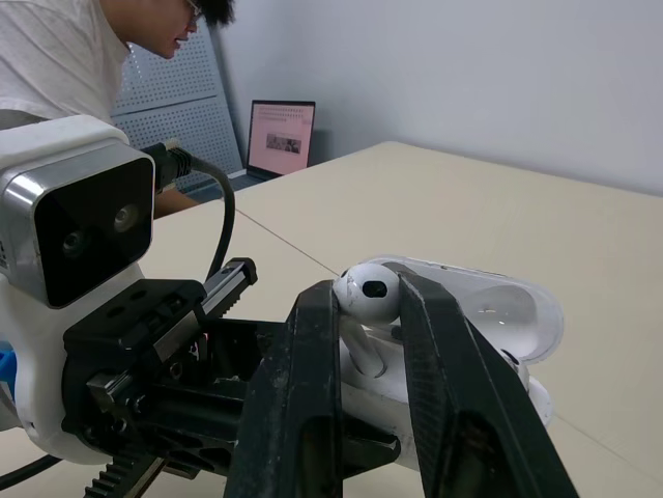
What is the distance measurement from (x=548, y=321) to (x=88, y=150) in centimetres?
12.7

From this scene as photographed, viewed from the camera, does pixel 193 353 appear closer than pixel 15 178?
No

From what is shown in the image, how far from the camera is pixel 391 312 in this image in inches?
3.69

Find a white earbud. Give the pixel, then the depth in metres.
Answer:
[368,293], 0.094 metres

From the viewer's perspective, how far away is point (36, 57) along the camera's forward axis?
766 mm

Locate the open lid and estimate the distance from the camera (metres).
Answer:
[498, 311], 0.105 metres

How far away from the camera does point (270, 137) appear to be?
1.101m

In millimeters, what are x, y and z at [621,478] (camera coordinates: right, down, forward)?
(158, 125, 220)

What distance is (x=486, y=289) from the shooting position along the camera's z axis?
0.339ft

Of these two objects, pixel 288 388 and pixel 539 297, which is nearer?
pixel 288 388

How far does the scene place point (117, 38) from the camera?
2.853ft

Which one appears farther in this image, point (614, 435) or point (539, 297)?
point (614, 435)

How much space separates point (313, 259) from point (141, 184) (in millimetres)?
364

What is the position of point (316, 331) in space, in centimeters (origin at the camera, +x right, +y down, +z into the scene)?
(-0.3, 1.4, 7.2)

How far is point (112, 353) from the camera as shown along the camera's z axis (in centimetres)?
11.4

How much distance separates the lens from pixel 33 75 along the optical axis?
2.513ft

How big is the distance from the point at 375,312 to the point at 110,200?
79 millimetres

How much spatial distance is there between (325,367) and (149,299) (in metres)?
0.089

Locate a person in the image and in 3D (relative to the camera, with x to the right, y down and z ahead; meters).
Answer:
[82,51], at (-0.509, -0.403, 0.814)

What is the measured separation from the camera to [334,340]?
0.230ft
